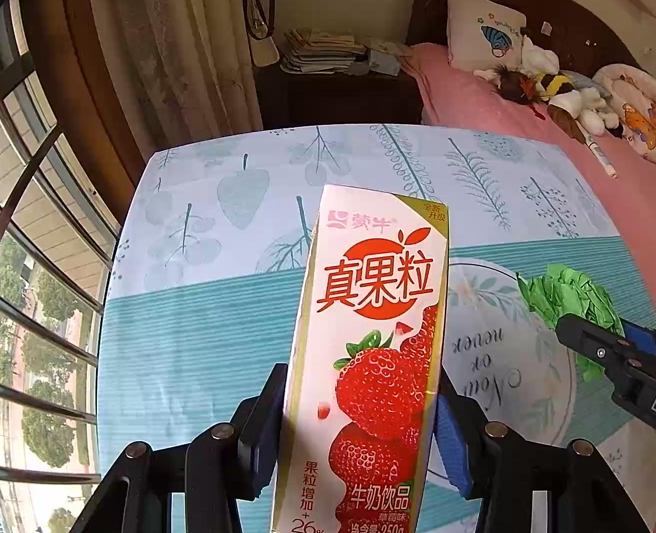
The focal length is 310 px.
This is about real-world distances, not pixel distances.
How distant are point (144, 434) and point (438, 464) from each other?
22.8 cm

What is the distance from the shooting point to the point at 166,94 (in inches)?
21.96

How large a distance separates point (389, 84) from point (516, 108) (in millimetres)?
412

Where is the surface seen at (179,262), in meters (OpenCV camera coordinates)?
(-0.140, -0.007, 0.266)

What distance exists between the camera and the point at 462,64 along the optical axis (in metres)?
0.823

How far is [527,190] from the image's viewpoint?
1.070ft

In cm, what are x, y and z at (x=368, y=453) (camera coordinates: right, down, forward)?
(1.1, 5.7, 8.1)

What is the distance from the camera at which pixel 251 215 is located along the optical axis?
294mm

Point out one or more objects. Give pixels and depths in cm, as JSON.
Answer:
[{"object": "upright strawberry milk carton", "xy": [374, 354], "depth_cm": 9.3}]

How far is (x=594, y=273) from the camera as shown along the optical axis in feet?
0.859

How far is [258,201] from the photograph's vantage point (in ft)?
0.994

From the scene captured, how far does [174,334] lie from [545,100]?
1.214 meters

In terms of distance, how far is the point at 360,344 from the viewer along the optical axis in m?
0.094

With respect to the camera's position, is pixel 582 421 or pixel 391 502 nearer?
pixel 391 502

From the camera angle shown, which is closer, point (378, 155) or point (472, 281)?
point (472, 281)

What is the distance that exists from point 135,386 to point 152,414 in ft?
0.098

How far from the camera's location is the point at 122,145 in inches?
20.59

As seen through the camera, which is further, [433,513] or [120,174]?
[120,174]
